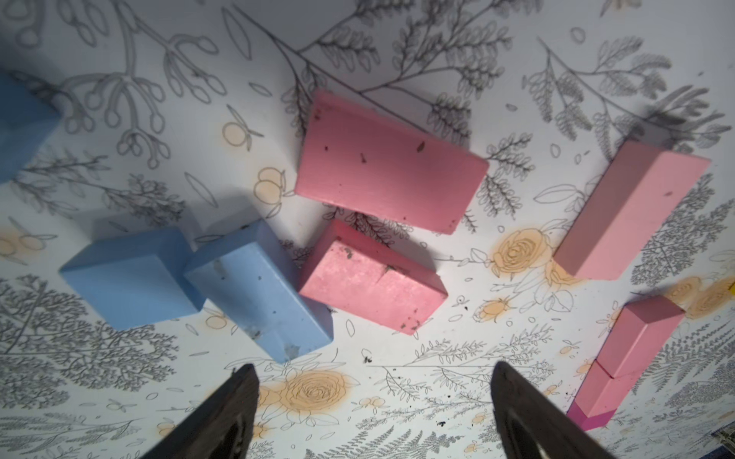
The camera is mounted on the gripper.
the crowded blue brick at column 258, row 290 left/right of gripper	Left.
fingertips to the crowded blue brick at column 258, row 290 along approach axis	1.5 centimetres.
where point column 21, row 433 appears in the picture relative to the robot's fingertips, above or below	Below.
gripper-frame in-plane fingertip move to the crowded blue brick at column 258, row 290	4.3 centimetres left; 2.4 centimetres up.
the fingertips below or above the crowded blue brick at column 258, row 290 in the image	Below.
